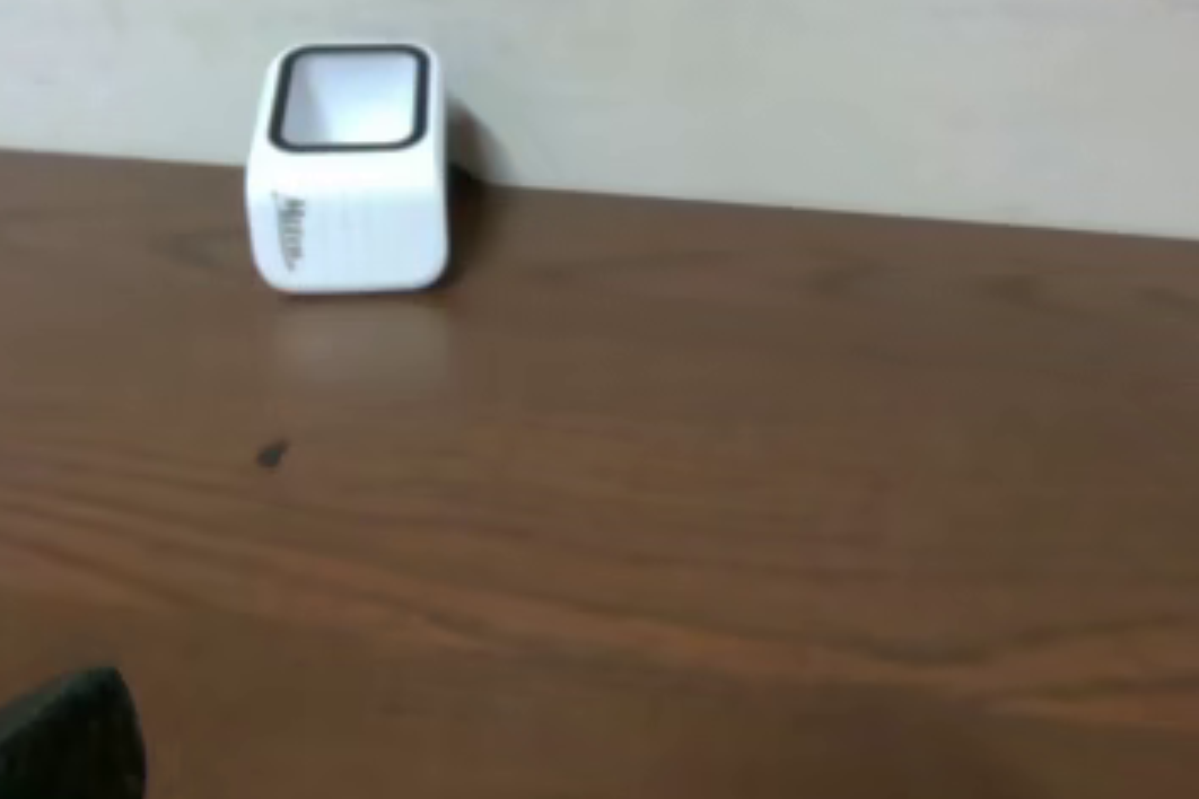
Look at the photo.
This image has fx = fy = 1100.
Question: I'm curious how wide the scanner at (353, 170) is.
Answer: 8.8cm

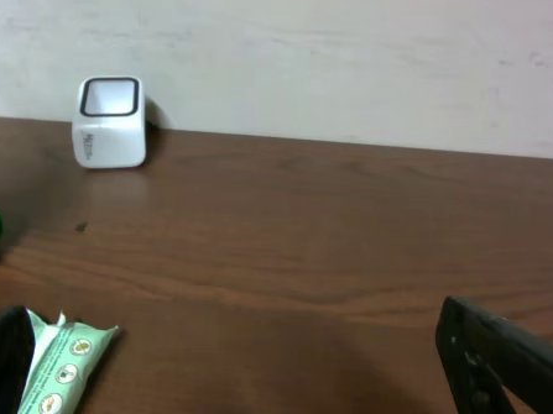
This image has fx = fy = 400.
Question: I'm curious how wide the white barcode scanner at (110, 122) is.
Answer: 8.8cm

